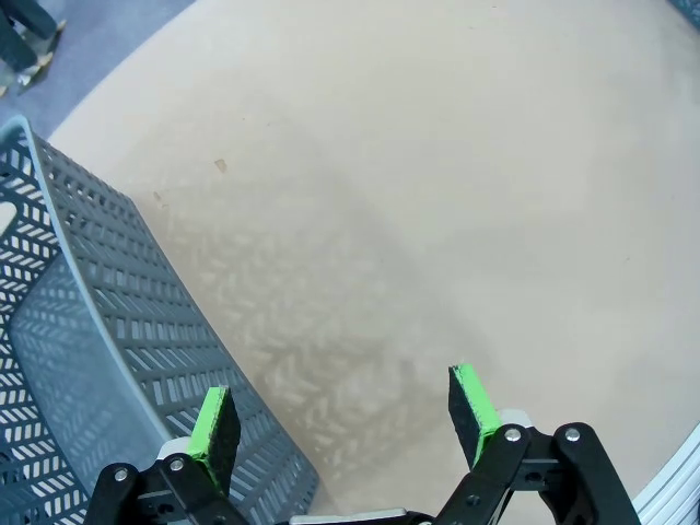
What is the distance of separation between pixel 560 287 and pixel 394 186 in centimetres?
13.4

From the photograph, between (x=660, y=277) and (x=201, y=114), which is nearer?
(x=660, y=277)

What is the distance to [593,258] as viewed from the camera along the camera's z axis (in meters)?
0.243

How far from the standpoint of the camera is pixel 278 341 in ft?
0.851

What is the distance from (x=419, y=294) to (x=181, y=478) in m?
0.195

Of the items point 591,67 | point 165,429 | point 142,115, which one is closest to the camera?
point 165,429

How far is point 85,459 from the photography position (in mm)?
258

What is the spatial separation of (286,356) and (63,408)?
0.217 metres

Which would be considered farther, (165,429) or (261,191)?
(261,191)

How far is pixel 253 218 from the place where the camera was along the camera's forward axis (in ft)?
0.898

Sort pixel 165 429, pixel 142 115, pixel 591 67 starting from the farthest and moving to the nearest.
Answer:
1. pixel 142 115
2. pixel 591 67
3. pixel 165 429

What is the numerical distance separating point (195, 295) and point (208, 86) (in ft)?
0.575

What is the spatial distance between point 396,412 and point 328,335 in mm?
68

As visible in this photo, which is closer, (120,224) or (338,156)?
(120,224)

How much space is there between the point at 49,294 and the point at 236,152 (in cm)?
21.4

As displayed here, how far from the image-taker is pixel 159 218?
283mm

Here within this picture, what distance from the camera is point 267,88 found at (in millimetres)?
289

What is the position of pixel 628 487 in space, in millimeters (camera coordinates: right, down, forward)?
(212, 168, 212)

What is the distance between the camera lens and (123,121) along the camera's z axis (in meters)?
0.303

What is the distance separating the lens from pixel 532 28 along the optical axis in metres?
0.273

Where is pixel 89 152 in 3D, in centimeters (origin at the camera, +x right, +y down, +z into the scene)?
(-24.4, -10.6, 30.4)

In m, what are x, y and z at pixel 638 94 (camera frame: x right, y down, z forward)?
(0.251, -0.149, 0.255)

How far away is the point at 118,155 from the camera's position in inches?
11.73
